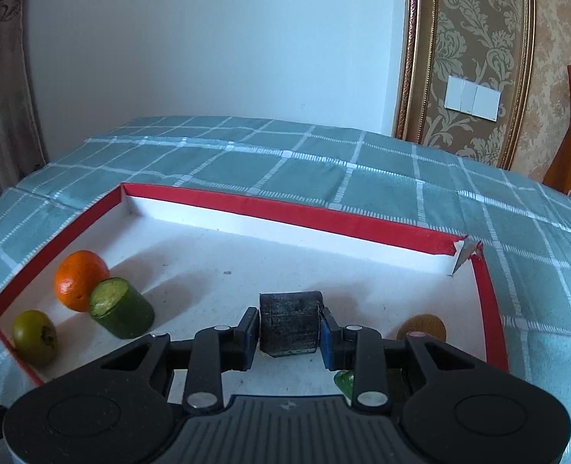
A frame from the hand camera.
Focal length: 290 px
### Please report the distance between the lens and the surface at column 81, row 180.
Roughly 34.4 centimetres from the viewpoint.

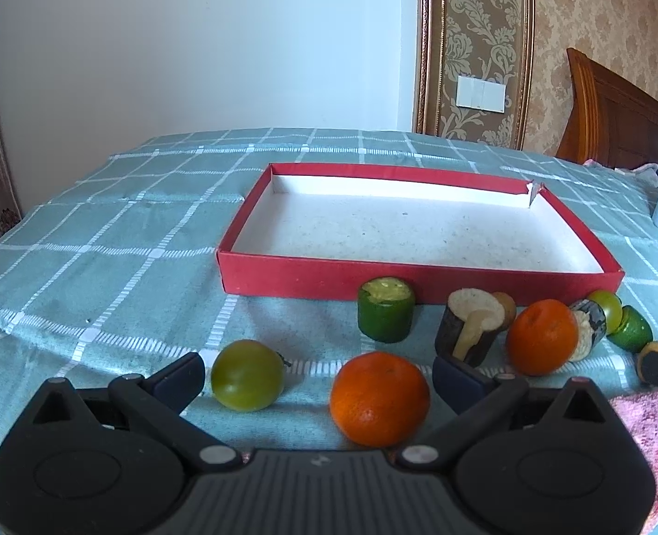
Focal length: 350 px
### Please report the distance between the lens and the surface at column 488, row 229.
Roughly 31.9 centimetres from the viewpoint.

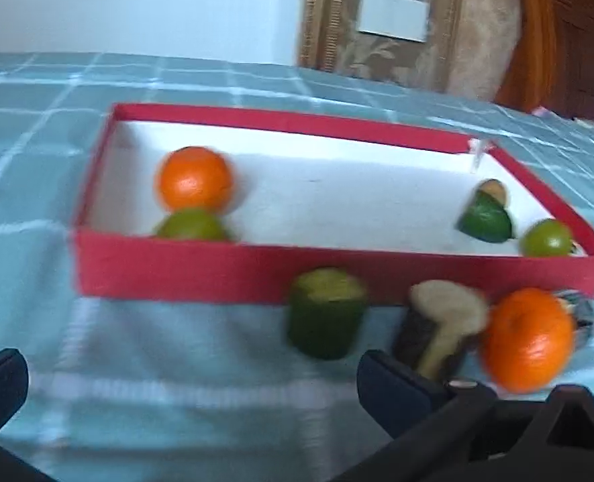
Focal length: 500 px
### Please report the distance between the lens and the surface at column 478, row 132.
Roughly 59.2 centimetres from the viewpoint.

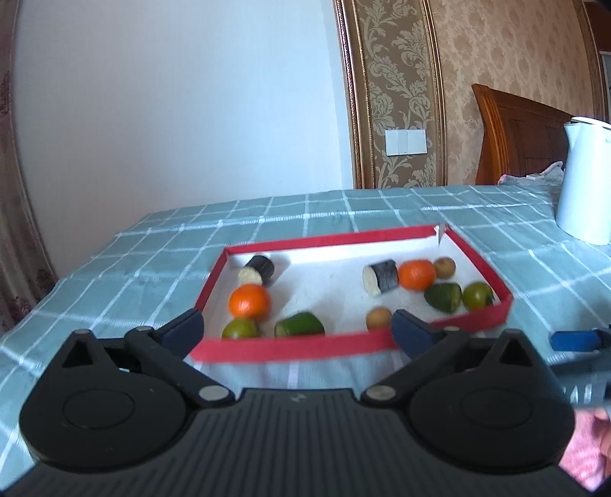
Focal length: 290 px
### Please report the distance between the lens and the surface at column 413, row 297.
Roughly 29.5 centimetres from the viewpoint.

